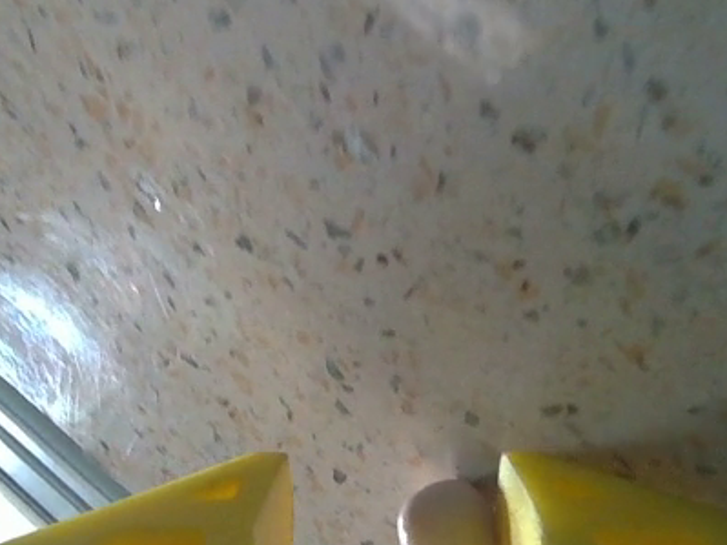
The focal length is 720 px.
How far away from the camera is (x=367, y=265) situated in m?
0.09

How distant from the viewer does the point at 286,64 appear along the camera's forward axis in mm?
82

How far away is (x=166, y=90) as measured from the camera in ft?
0.31

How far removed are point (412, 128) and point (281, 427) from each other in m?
0.07

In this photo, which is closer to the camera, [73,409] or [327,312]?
[327,312]

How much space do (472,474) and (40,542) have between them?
57mm

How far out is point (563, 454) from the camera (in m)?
0.09

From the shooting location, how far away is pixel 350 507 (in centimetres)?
12.6

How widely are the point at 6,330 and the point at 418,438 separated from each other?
10.9cm

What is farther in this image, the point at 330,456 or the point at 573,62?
the point at 330,456

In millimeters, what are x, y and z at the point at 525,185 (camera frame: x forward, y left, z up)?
(73, -17, 9)

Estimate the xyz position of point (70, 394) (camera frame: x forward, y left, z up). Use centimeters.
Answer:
(16.6, 6.7, -2.8)

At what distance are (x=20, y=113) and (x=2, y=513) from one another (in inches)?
7.24

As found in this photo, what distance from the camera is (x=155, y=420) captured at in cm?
14.9

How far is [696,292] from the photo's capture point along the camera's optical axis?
2.74 inches

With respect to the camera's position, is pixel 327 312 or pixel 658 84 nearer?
pixel 658 84

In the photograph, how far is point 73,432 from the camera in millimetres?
177

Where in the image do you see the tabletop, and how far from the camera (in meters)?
(563,144), 0.069 meters
